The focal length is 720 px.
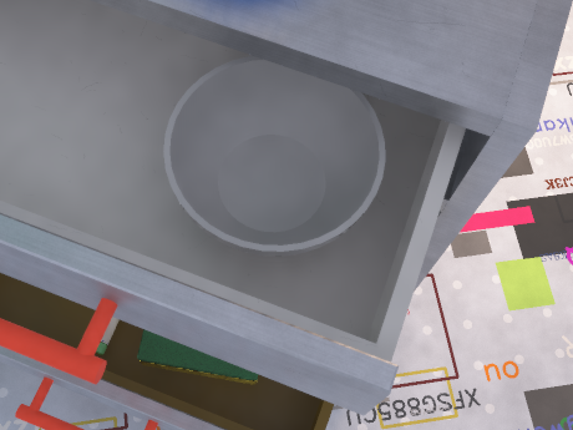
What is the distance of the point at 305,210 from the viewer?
37.5cm

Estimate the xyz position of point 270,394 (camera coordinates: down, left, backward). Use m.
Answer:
(0.148, 0.013, -0.593)

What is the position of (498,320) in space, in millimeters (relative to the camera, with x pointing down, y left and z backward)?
(107, -214, -736)

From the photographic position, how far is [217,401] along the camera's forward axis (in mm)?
588

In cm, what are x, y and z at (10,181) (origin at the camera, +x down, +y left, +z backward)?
(-1.8, 14.5, -37.6)

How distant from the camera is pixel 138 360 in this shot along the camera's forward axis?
598 mm

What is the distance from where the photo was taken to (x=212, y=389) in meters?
0.59

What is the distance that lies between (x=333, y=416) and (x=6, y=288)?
322 millimetres

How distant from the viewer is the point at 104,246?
309 mm

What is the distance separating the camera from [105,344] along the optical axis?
1.946 ft

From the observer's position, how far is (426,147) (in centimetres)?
39.8

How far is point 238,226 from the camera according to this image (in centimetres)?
36.6

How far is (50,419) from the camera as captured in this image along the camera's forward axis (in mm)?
540
